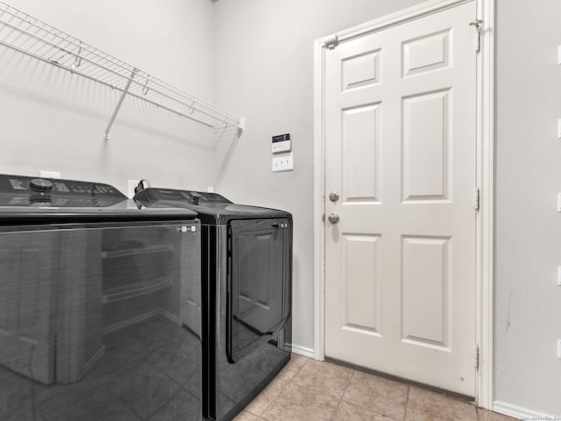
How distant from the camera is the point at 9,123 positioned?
129 cm

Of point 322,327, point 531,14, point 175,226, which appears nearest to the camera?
point 175,226

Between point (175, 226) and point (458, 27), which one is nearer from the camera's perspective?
point (175, 226)

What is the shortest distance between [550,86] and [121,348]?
202 centimetres

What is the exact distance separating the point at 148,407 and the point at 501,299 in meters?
1.60

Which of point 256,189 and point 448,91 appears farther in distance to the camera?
point 256,189

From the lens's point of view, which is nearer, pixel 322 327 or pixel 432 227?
pixel 432 227

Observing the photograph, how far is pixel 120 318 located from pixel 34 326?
0.69ft

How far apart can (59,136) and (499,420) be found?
258cm

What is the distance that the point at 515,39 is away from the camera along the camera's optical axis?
129 cm

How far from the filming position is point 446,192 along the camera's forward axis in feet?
4.84

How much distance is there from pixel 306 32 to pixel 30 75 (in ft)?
5.29

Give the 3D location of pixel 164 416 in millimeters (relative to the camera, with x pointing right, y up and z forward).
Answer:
(-416, -739, 993)

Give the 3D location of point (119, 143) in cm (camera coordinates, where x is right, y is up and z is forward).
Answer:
(-99, 41, 172)

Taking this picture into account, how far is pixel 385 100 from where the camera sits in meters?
1.63

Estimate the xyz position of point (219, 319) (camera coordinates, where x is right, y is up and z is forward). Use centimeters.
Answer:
(-27, -49, 122)

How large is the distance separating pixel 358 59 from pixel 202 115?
1250 millimetres

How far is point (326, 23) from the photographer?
1834 mm

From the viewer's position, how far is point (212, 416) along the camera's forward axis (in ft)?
4.04

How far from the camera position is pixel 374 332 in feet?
5.45

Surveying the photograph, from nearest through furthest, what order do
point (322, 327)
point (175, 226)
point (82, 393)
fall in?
point (82, 393) → point (175, 226) → point (322, 327)

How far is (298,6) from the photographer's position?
1937 millimetres

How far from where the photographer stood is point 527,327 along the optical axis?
125 centimetres
